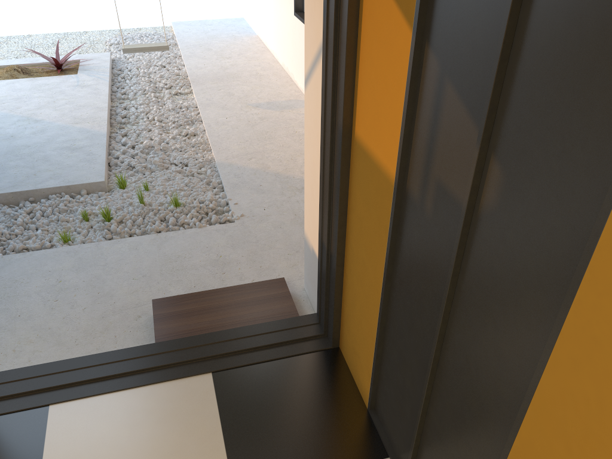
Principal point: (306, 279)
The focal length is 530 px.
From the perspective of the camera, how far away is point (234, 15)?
36.4 ft

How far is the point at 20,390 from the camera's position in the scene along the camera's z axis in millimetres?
2198

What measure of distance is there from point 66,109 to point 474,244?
4.78 m

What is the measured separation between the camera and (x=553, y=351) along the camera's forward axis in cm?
95

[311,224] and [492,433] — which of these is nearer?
[492,433]

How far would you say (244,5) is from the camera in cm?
1190

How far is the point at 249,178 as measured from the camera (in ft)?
13.0

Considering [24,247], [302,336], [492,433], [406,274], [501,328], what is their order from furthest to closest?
[24,247] > [302,336] > [406,274] > [492,433] > [501,328]

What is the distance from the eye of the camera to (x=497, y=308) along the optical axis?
3.74 ft

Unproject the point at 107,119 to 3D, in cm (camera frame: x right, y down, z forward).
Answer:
(-178, -143, 472)

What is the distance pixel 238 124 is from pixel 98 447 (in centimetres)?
346

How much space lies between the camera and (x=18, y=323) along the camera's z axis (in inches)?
108

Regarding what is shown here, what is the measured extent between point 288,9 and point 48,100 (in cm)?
256

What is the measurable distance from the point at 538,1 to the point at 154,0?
13.5 meters

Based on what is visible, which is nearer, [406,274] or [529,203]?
[529,203]

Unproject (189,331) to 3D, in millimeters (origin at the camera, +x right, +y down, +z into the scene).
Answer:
(-562, 253, 2539)

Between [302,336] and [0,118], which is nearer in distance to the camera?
[302,336]

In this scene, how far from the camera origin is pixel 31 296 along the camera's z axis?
9.51ft

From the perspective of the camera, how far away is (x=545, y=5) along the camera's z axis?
86 centimetres

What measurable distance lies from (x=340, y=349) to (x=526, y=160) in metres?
1.55

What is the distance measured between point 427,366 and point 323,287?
868 millimetres

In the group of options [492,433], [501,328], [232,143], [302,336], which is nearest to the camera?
[501,328]

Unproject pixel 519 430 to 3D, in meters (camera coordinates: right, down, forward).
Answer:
(0.44, 0.31, 1.10)
